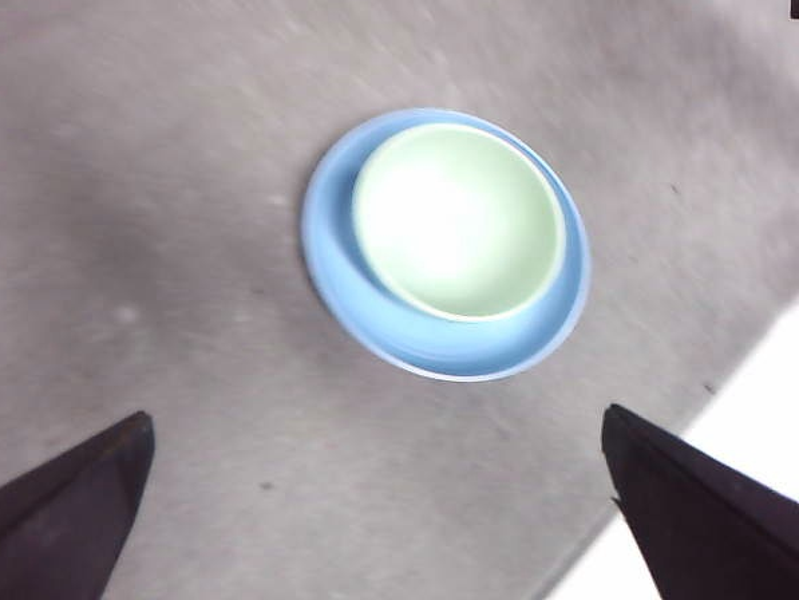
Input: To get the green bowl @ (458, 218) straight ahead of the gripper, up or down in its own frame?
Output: Down.
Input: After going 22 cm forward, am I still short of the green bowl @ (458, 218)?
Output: Yes.
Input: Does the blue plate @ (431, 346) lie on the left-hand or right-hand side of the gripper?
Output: Right.
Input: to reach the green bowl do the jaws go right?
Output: Yes.
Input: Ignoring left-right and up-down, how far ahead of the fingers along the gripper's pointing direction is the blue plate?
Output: ~26.1 cm.
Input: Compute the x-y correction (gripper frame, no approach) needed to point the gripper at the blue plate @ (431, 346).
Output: Right 3.3 cm / down 11.4 cm.
